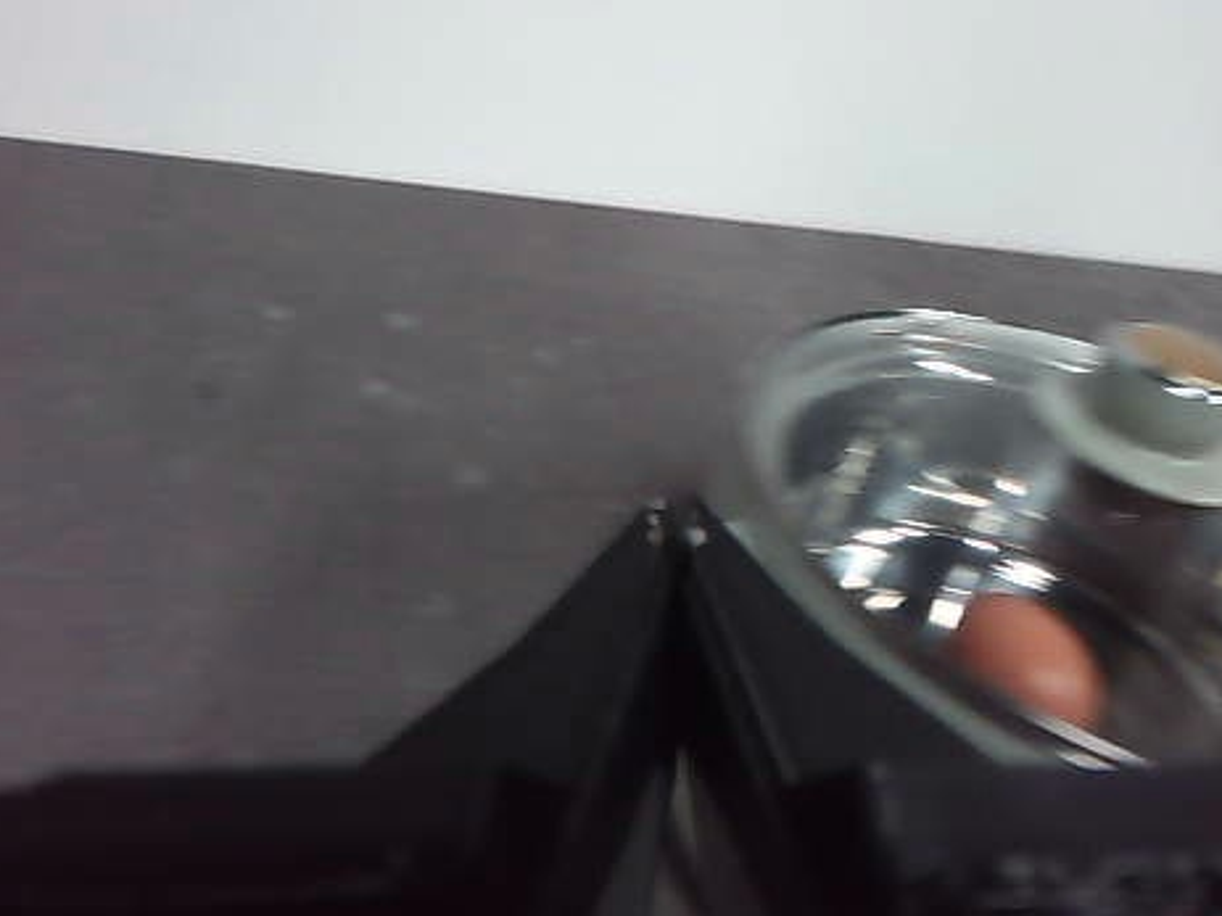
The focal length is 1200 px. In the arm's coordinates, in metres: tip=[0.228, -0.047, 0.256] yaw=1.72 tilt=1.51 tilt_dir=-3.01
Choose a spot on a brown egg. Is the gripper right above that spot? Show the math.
Brown egg: at (1009, 637)
Where the gripper would land: below the picture
Gap right in the picture ≈ 0.151 m
Gap up in the picture ≈ 0.207 m
Picture right, in the arm's axes = (cos(yaw), sin(yaw)) = (cos(1.72), sin(1.72)) = (-0.149, 0.989)
Picture up, in the arm's axes = (-sin(yaw), cos(yaw)) = (-0.989, -0.149)
Move = gap right · picture right + gap up · picture up = 0.151 · (-0.149, 0.989) + 0.207 · (-0.989, -0.149) = (-0.227, 0.118) m
Target = tip + move = (0.228, -0.047) + (-0.227, 0.118) = (0.001, 0.071) m
Distance to move = √((-0.227)² + 0.118²) = 0.256 m
Lined up (within 0.02 m)? 0.256 ≥ 0.02, so no
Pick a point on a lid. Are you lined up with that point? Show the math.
Lid: at (1020, 550)
Where the gripper would land: below the picture
Gap right in the picture ≈ 0.182 m
Gap up in the picture ≈ 0.283 m
Picture right, in the arm's axes = (cos(yaw), sin(yaw)) = (cos(1.72), sin(1.72)) = (-0.149, 0.989)
Picture up, in the arm's axes = (-sin(yaw), cos(yaw)) = (-0.989, -0.149)
Move = gap right · picture right + gap up · picture up = 0.182 · (-0.149, 0.989) + 0.283 · (-0.989, -0.149) = (-0.307, 0.138) m
Target = tip + move = (0.228, -0.047) + (-0.307, 0.138) = (-0.079, 0.091) m
Distance to move = √((-0.307)² + 0.138²) = 0.337 m
Lined up (within 0.02 m)? 0.337 ≥ 0.02, so no
